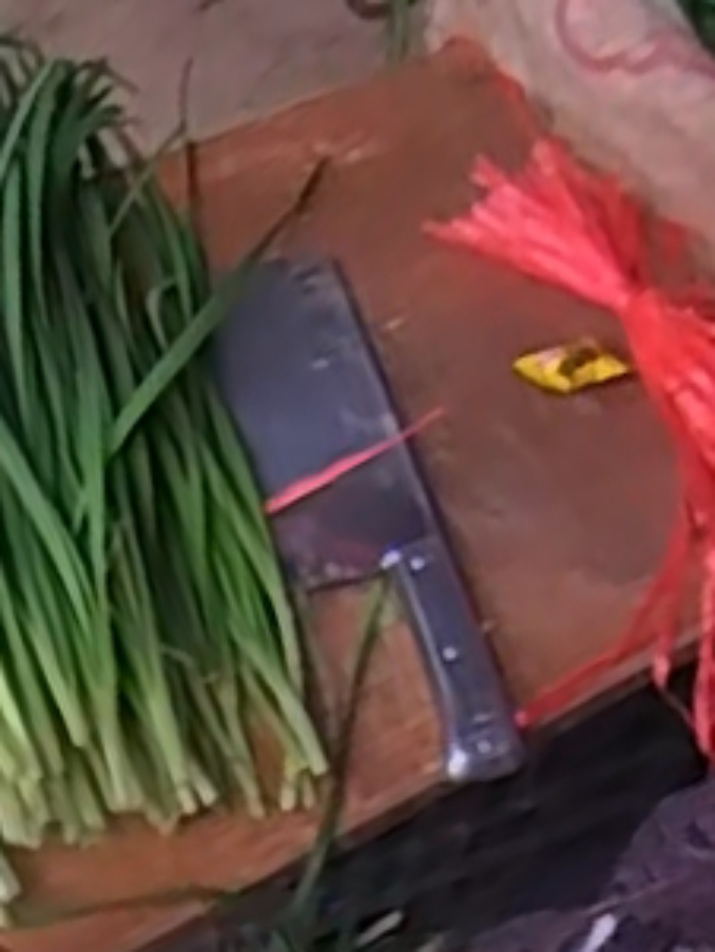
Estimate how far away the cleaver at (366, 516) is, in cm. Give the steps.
Endpoints: (255, 265), (463, 783)
Actual size ≈ 23.1 cm
Size in the image = √((463 - 255)² + (783 - 265)²) = 558 px
Focal length ≈ 1780 px
Depth = focal length × actual size / size in the image = 1780 × 23.1 / 558 = 73.7 cm
